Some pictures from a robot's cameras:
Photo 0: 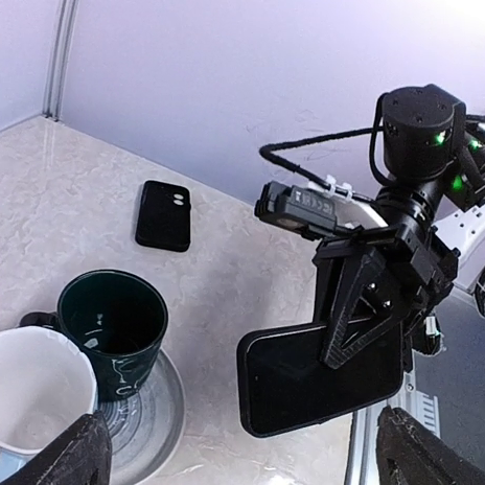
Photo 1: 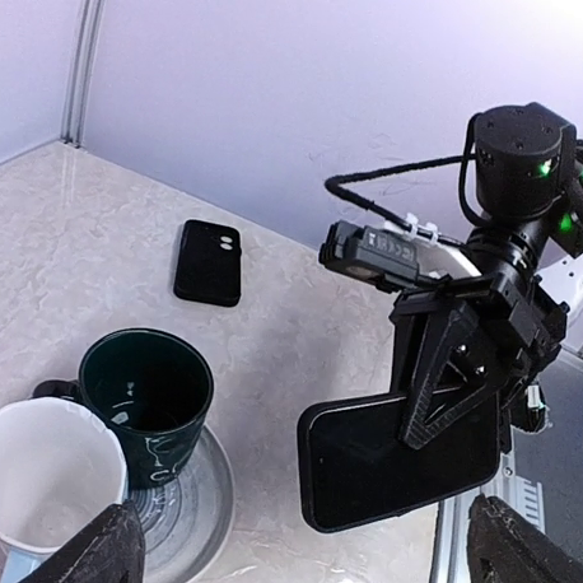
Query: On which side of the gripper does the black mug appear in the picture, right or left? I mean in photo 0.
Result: left
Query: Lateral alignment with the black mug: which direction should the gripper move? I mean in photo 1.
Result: left
